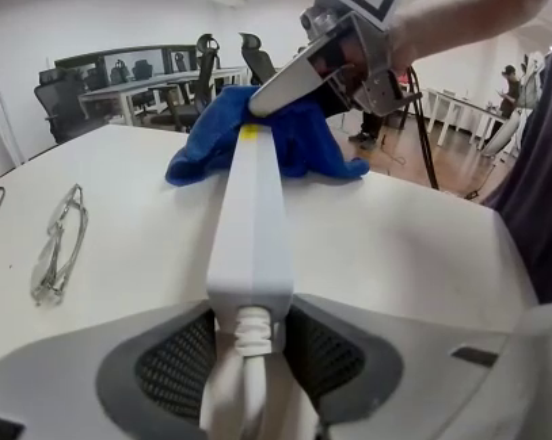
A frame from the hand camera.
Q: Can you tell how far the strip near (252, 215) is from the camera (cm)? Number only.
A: 10.5
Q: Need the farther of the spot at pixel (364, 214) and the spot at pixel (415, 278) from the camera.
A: spot at pixel (364, 214)
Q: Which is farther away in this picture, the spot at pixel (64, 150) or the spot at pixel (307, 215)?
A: spot at pixel (64, 150)
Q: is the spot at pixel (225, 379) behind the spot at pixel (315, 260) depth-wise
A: no
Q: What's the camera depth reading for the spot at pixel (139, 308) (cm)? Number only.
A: 10.6
